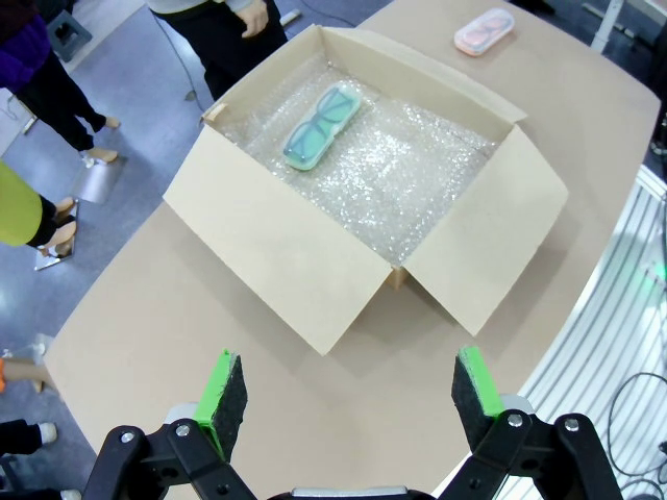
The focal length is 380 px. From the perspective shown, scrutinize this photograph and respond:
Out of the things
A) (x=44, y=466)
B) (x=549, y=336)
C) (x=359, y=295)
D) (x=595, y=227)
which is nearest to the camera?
(x=359, y=295)

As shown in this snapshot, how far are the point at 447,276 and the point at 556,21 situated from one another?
2436 mm

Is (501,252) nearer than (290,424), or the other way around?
(501,252)

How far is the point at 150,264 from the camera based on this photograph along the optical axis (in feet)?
1.828

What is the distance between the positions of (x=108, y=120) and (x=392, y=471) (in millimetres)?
2282

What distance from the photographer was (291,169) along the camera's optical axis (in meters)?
0.563

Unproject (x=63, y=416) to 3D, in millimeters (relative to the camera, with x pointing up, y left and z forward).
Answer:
(-801, 1348, 1423)

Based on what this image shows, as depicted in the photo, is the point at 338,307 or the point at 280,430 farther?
the point at 280,430

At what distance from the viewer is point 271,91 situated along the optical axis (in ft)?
1.881

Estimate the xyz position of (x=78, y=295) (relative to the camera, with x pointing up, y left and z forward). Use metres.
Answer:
(-0.198, 1.274, 1.592)

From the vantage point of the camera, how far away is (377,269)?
0.406m

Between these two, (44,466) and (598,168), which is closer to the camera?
(598,168)

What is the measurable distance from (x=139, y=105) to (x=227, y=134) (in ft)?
6.130

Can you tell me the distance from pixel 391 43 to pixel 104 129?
2.085m

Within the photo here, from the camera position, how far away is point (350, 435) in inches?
17.30

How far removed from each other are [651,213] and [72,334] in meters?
1.159

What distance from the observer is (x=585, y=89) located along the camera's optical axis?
55.9cm

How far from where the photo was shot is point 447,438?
16.63 inches

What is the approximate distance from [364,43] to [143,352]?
0.585m

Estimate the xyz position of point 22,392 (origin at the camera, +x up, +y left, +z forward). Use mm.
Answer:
(-763, 1737, 1496)

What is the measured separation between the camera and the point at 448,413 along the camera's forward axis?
1.420ft

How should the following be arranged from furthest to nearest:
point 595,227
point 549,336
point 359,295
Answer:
1. point 595,227
2. point 549,336
3. point 359,295

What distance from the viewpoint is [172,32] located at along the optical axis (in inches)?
86.04
